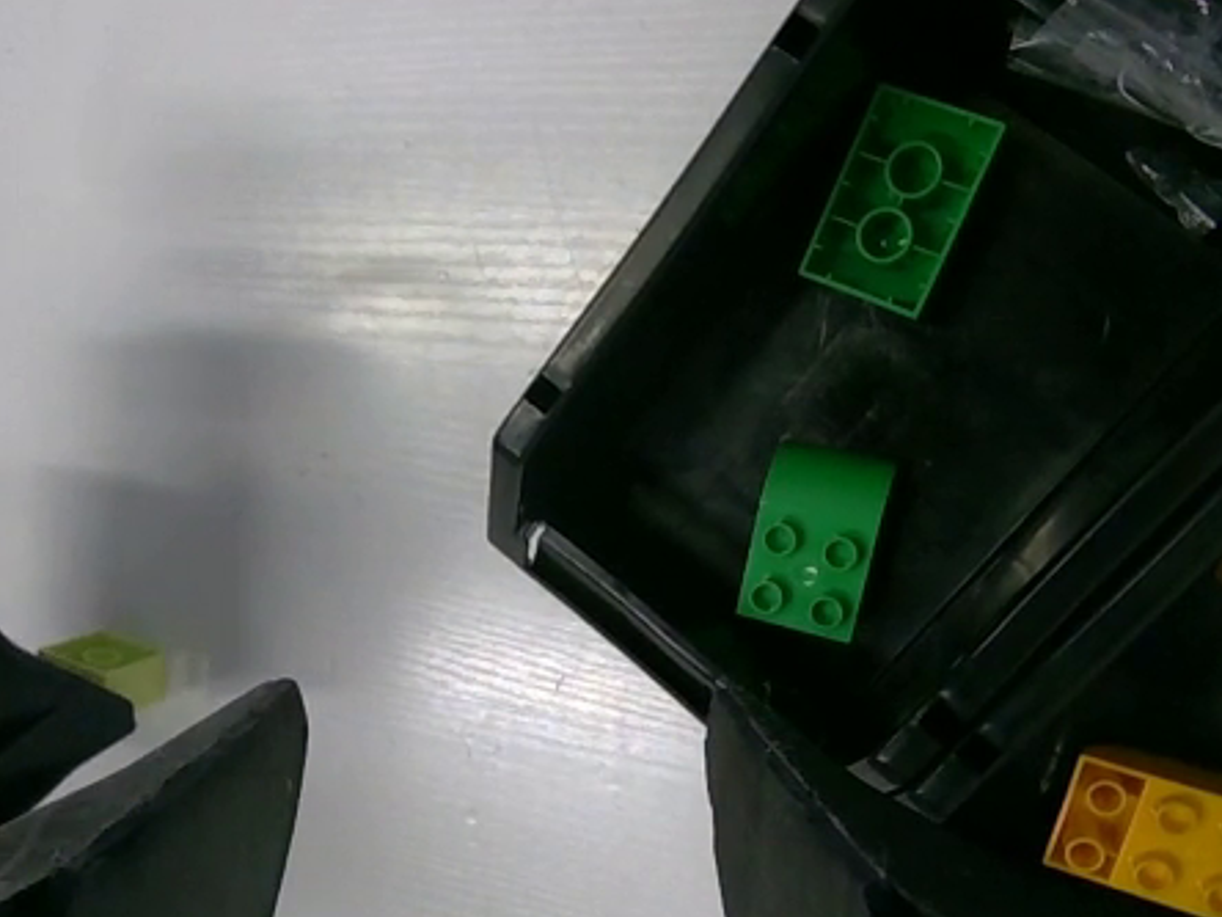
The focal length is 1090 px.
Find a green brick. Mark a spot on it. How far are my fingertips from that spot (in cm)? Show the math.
Where the fingertips would meet: pixel (500, 710), depth ≈ 14.9 cm
Green brick: pixel (917, 161), depth ≈ 25.6 cm
Forward = object depth − fingertip depth = 25.6 − 14.9 = 10.7 cm
Right of the fingertips ≈ 9.5 cm
Down from the fingertips ≈ -11.7 cm
Distance = √(forward² + right² + down²) = √(10.7² + 9.5² + (-11.7)²) = 18.5 cm
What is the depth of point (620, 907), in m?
0.34
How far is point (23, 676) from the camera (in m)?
0.31
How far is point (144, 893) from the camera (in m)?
0.09
